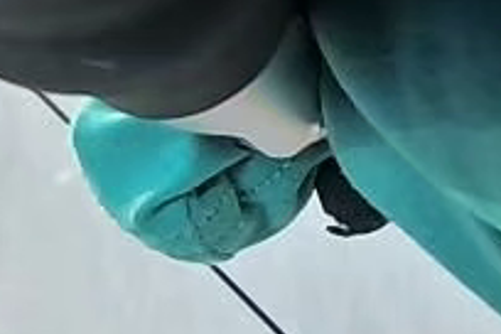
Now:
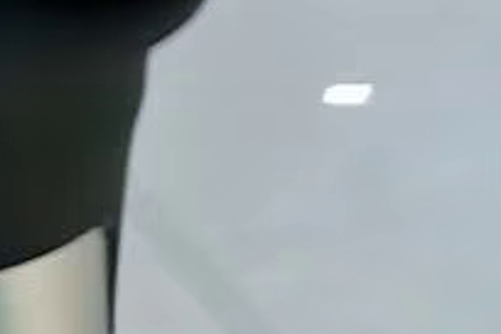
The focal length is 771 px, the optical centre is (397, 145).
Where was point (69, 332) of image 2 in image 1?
on the gripper
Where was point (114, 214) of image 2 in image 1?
on the gripper
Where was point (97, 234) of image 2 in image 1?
on the gripper
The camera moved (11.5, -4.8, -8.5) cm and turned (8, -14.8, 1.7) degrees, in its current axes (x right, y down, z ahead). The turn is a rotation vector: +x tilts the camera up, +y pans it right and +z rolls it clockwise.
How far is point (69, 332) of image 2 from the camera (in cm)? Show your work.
Same point in image 1: it moves with the camera, so can't triangulate
Depth ≈ 7.4 cm
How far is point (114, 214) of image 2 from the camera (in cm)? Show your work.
Same point in image 1: it moves with the camera, so can't triangulate
Depth ≈ 7.4 cm
